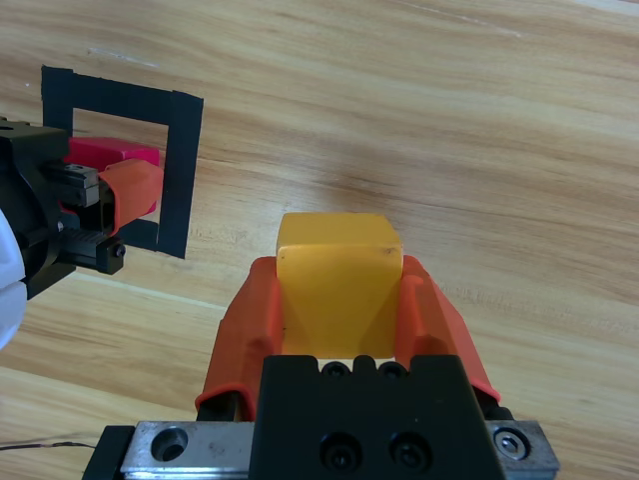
I'm checking: the point at 557,91 further than 100 mm from the camera? Return a boolean. Answer: true
Between the point at 389,306 and the point at 606,48, what's closest to the camera? Answer: point at 389,306
What's the depth to the point at 576,168? (Unit: millimeters) Number only. Answer: 223
distance camera the point at 247,378
(Unit: millimeters) Number only. Answer: 93
Give the depth of the point at 467,98 relative to the camera. (Unit: millimeters) Number only. Answer: 219
Checking: how far is the point at 613,162 from my camera right now? (Unit: millimeters) Number only. Answer: 221
